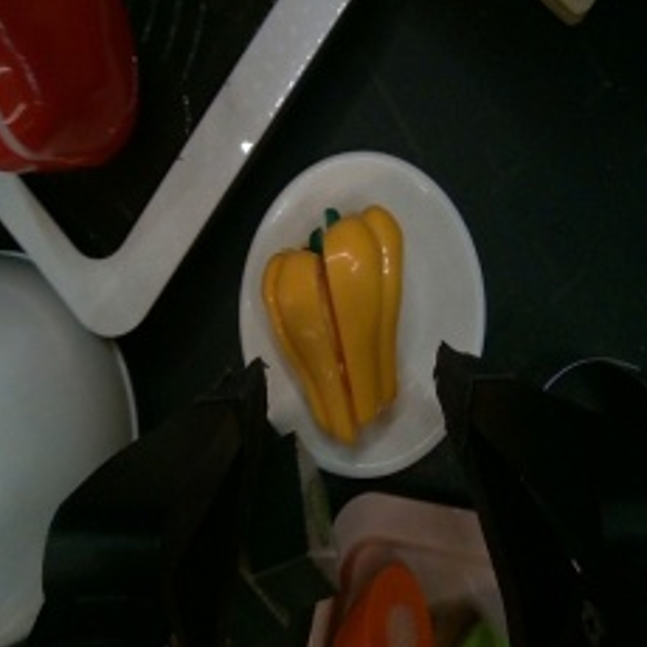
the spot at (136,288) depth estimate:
160 mm
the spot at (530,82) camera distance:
186 mm
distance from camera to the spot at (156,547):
70 mm
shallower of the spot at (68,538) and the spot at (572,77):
the spot at (68,538)
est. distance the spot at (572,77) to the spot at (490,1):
43 mm
